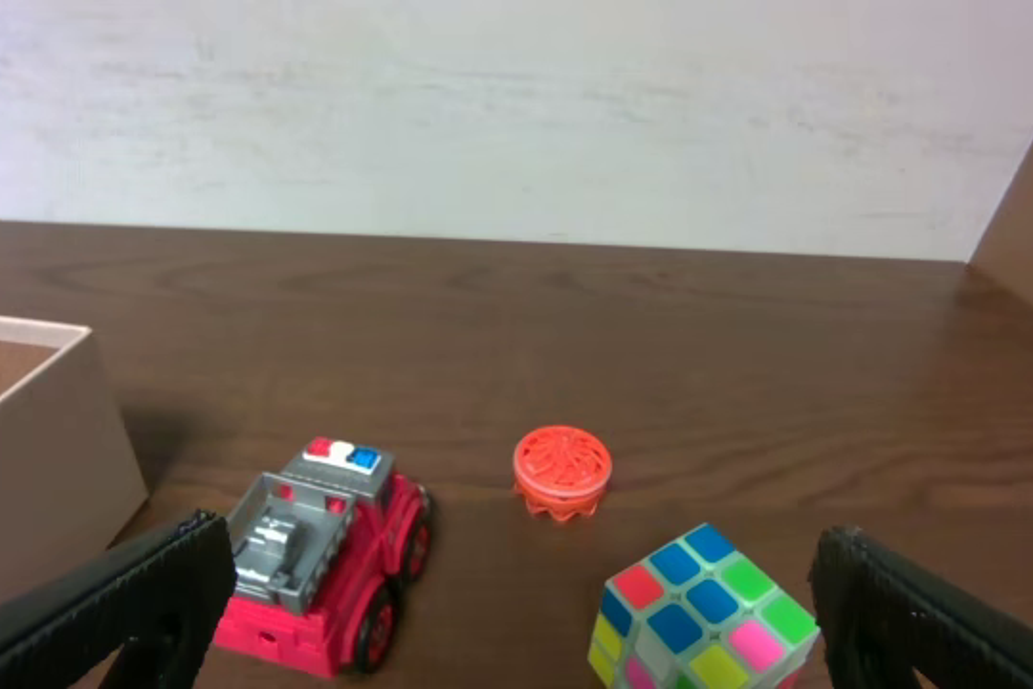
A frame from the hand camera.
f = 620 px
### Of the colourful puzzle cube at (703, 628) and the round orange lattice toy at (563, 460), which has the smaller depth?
The colourful puzzle cube is closer.

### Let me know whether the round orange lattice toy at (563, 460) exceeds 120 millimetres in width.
No

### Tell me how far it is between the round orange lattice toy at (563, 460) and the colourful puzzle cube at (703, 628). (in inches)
Around 5 inches, point to point.

